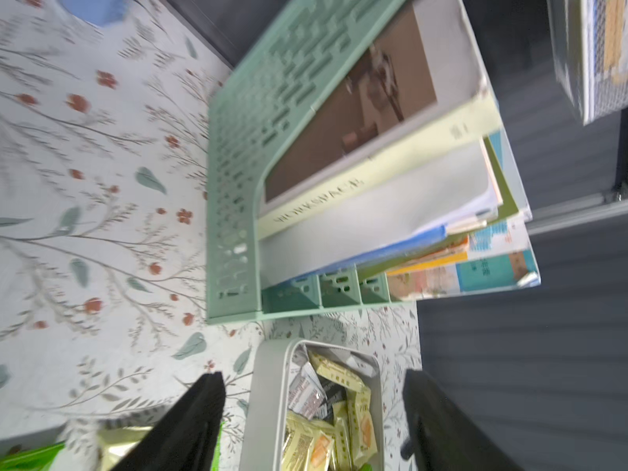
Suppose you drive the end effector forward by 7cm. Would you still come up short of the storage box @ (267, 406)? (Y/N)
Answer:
Y
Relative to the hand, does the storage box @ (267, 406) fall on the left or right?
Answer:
To line up with the storage box @ (267, 406), the gripper must shift left.
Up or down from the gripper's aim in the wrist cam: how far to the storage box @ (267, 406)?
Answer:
The vertical component of the storage box @ (267, 406)'s offset from the gripper axis, in the wrist image, is 17.4cm down.
